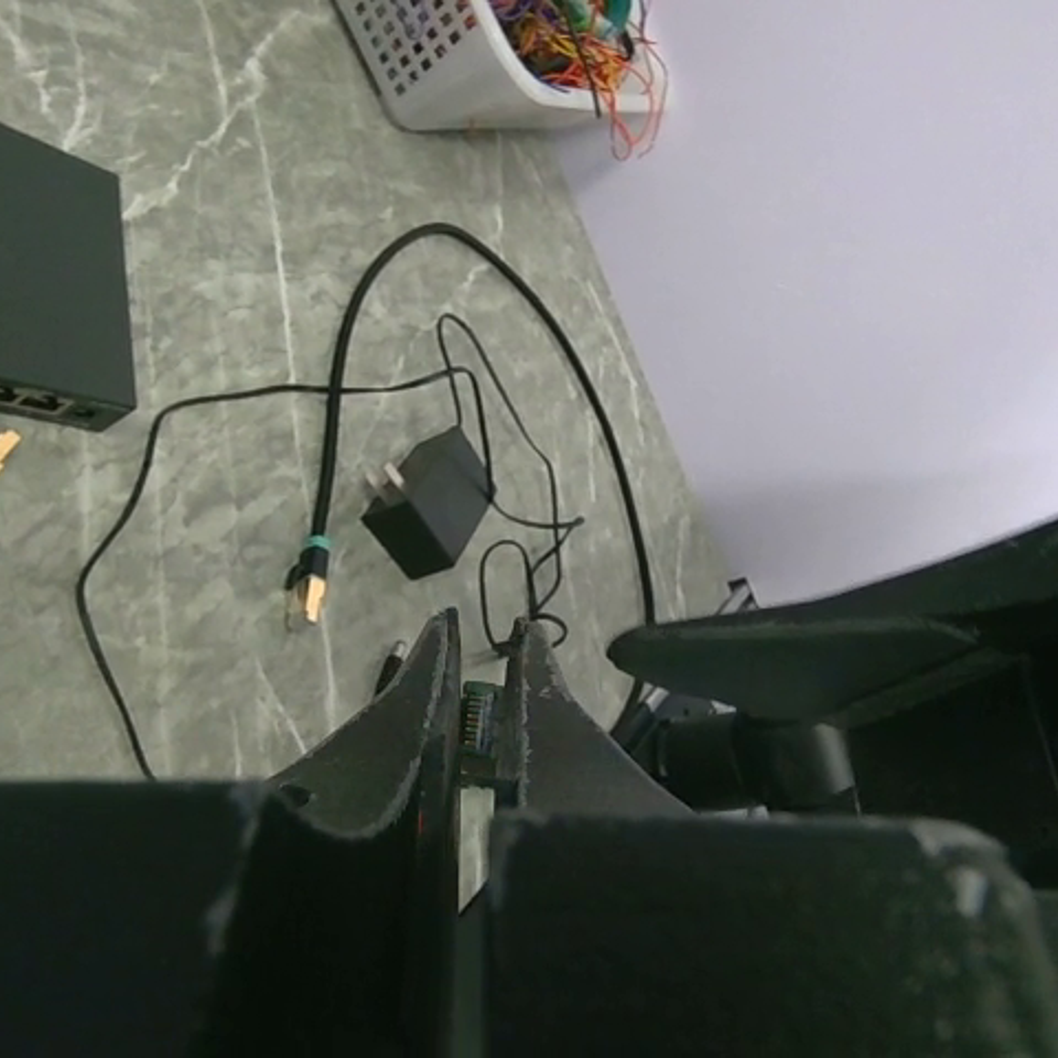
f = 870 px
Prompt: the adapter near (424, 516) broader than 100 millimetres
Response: No

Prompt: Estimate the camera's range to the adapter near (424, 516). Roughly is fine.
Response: ~416 millimetres

